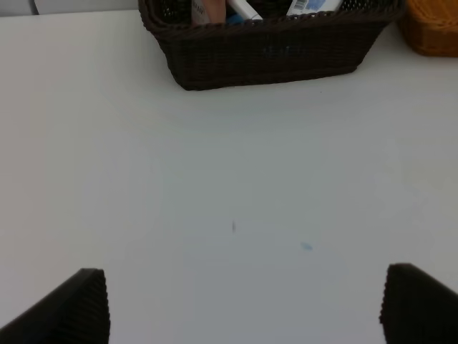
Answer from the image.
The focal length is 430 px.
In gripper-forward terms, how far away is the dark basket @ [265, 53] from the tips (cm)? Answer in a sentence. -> Ignoring sideways offset, the dark basket @ [265, 53] is ahead of the fingertips along the approach axis by 37.6 centimetres.
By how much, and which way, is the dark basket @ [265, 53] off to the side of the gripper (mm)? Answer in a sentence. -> The lateral shift required before the jaws line up with the dark basket @ [265, 53] is 33 millimetres to the right.
